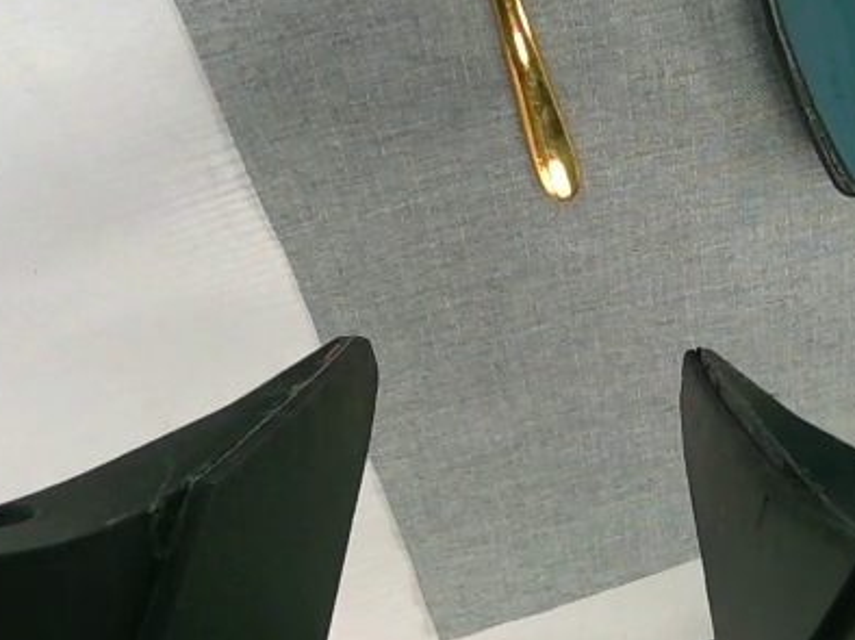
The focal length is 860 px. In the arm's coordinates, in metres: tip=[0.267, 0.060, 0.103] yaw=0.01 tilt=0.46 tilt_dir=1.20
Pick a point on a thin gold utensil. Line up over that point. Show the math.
Thin gold utensil: at (541, 116)
Where the gripper would land: (476, 180)
Gap right in the image ≈ 0.017 m
Gap up in the image ≈ 0.017 m
Image right, in the arm's axes = (cos(yaw), sin(yaw)) = (cos(0.01), sin(0.01)) = (1.000, 0.010)
Image up, in the arm's axes = (-sin(yaw), cos(yaw)) = (-0.010, 1.000)
Move = gap right * image right + gap up * image up = 0.017 * (1.000, 0.010) + 0.017 * (-0.010, 1.000) = (0.017, 0.017) m
New position = tip + move = (0.267, 0.060) + (0.017, 0.017) = (0.284, 0.077) m
Length of the move = sqrt(0.017^2 + 0.017^2) = 0.024 m
Lined up already (within 0.02 m)? 0.024 >= 0.02, so no
